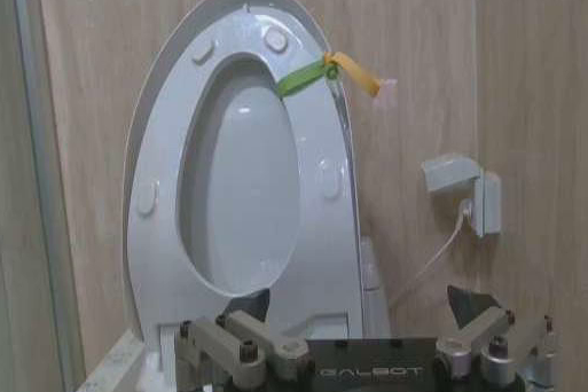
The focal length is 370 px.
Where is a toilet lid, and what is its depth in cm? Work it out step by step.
Position in the image: (240, 179)
Opposite edges: (125, 169), (351, 157)
Size in the image = √((351 − 125)² + (169 − 157)²) = 226 px
Physical size ≈ 36.9 cm
Distance = focal length × physical size ÷ size in the image = 370 × 36.9 ÷ 226 = 60.4 cm
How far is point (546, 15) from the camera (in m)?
0.569
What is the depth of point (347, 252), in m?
0.560
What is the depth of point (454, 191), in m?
0.923
